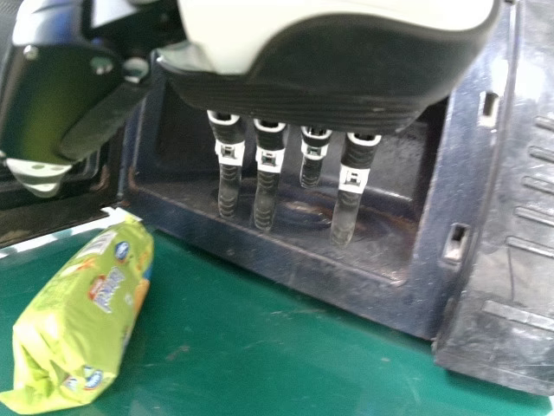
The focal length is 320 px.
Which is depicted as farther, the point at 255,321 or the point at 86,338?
the point at 255,321

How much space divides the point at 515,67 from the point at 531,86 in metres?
0.016

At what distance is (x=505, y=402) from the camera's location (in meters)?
0.166

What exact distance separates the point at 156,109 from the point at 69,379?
0.322m

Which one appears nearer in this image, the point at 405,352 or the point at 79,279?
the point at 79,279

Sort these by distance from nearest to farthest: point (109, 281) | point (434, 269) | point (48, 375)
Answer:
point (48, 375) → point (109, 281) → point (434, 269)

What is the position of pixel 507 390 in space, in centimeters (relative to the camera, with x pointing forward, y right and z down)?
(17.8, 14.7, 13.3)

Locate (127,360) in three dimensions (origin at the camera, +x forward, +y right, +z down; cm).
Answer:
(15.6, -9.9, 9.0)

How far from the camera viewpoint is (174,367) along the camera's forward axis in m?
0.163

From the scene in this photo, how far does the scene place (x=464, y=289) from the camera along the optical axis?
7.09 inches

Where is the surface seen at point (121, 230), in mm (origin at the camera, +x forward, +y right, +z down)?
(200, -122, 18)

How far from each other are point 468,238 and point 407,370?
9.9cm

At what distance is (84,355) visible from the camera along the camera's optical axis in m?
0.103

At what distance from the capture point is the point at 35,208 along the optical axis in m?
0.229

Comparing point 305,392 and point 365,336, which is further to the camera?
point 365,336

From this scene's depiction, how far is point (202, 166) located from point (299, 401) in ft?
1.193

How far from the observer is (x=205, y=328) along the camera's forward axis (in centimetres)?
20.7

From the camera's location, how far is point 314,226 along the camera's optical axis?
1.173 feet

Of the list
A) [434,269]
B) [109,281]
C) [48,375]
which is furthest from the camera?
[434,269]

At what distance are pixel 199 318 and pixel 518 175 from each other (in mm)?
228

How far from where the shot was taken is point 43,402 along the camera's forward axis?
97 mm

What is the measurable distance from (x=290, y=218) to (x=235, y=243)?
9.5 cm

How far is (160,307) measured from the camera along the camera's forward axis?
217 mm
